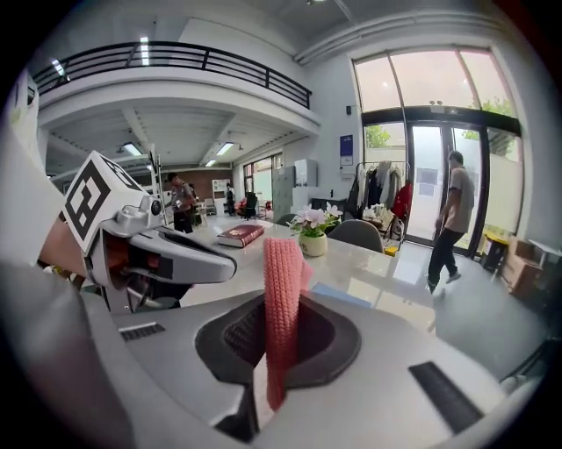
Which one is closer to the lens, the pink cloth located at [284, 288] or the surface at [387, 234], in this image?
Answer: the pink cloth located at [284, 288]
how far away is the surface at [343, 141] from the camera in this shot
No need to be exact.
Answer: 257 cm
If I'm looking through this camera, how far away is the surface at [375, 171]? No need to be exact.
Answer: 209 cm
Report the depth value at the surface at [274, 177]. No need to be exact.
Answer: 398 cm
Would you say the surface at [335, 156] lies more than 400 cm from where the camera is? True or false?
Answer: false
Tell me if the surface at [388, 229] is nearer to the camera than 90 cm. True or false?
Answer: false
